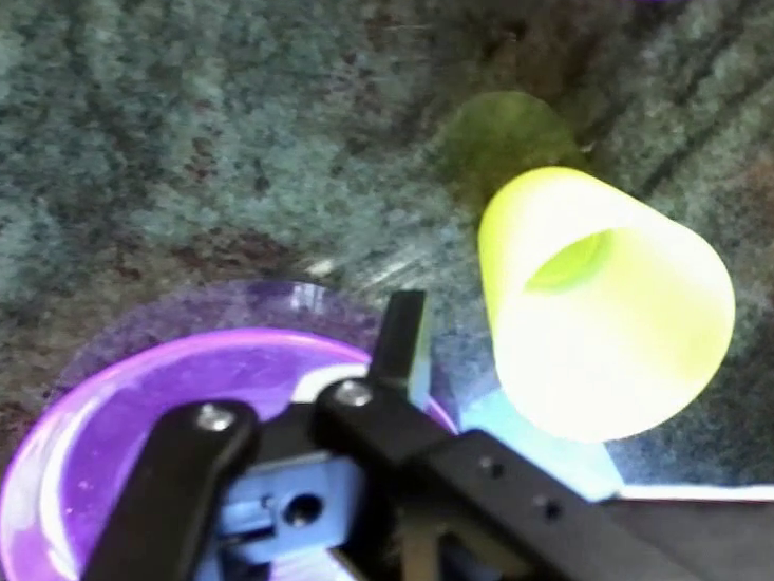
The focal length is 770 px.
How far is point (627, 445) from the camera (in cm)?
36.5
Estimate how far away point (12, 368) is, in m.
0.290
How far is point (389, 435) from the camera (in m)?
0.104
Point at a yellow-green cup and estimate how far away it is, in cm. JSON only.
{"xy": [605, 311], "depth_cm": 29.9}
